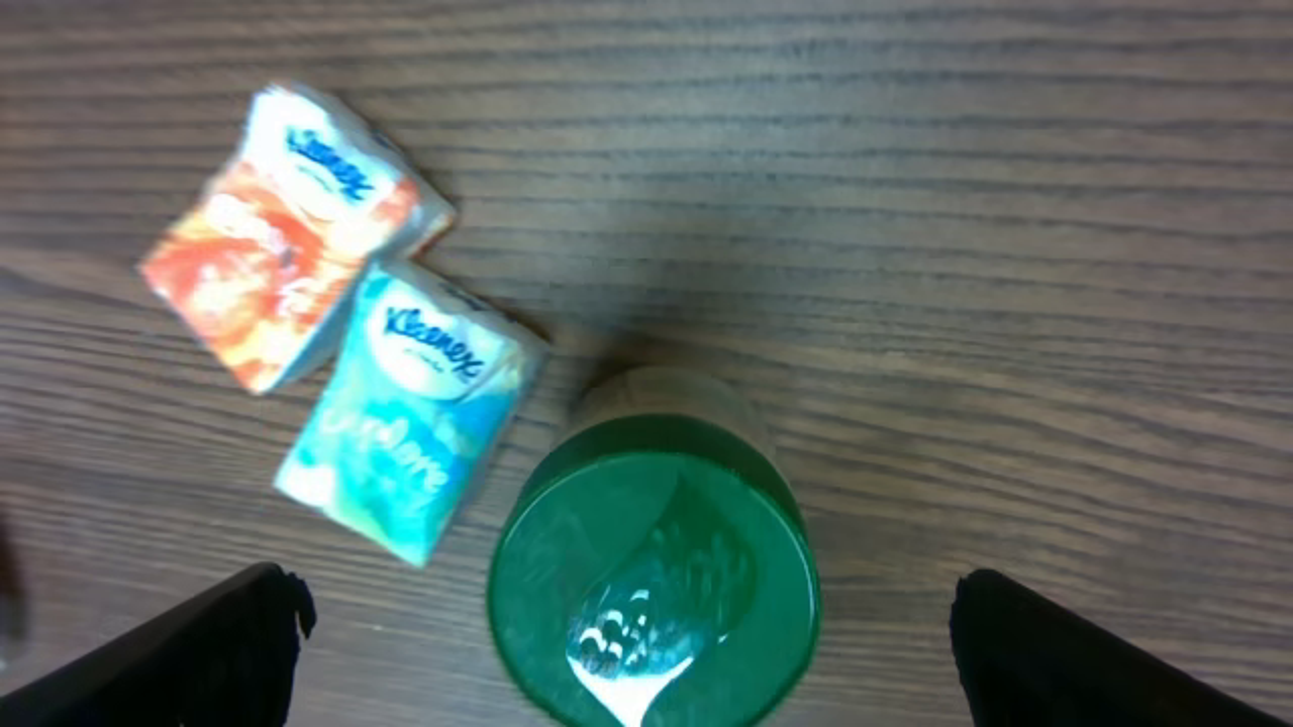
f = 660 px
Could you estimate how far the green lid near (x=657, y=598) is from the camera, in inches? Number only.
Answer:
4.9
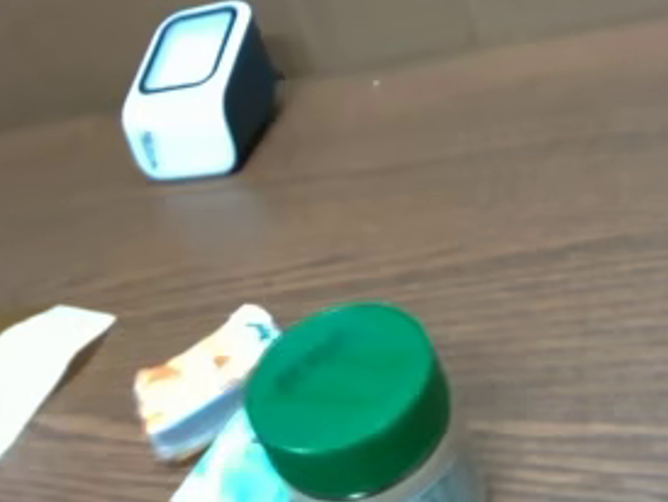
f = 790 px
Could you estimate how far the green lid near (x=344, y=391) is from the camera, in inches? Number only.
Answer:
9.9
